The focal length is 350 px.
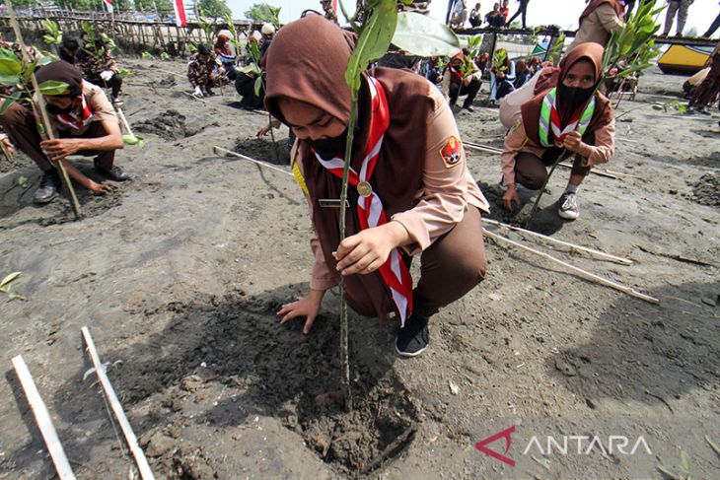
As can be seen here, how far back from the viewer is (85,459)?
110cm

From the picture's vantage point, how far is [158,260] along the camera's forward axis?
2.01m

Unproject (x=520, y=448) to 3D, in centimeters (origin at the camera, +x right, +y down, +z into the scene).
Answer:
(55, 71, 119)

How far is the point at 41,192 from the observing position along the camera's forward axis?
8.95ft

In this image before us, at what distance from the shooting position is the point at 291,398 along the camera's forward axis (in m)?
1.31

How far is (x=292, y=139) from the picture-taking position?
3.62 meters

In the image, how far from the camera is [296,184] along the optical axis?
313cm

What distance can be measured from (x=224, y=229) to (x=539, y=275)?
2.03 meters

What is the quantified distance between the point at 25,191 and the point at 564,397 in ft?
13.1

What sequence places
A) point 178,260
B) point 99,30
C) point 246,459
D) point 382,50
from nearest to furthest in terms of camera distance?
point 382,50
point 246,459
point 178,260
point 99,30

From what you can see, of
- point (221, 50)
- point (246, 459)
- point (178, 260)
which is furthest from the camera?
point (221, 50)

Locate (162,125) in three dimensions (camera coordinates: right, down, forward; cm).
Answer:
(-259, -150, 459)

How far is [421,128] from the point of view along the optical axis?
1.14m

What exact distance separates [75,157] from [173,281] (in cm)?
255

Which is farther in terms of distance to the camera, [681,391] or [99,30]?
[99,30]

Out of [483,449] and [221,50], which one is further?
[221,50]

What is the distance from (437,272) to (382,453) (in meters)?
0.65

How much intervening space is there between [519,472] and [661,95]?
1229cm

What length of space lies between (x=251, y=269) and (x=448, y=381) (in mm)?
1237

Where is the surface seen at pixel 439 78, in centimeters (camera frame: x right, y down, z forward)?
(201, -410, 888)

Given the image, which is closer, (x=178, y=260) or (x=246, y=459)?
(x=246, y=459)

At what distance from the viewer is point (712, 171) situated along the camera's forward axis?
3766 mm

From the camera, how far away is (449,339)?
1.61 metres
